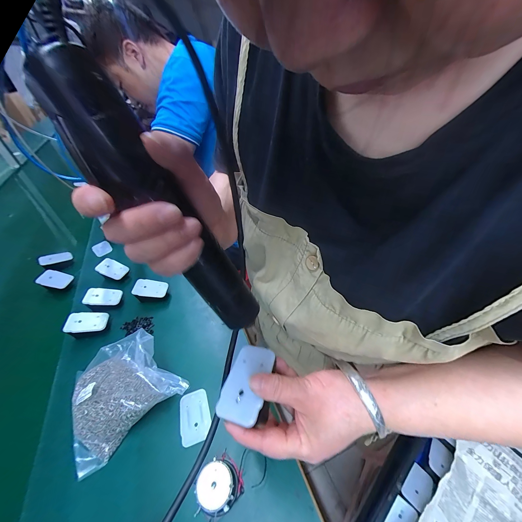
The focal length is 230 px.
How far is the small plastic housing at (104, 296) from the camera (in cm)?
51.7
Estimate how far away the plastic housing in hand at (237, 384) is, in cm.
22.6
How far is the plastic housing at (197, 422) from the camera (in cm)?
35.9
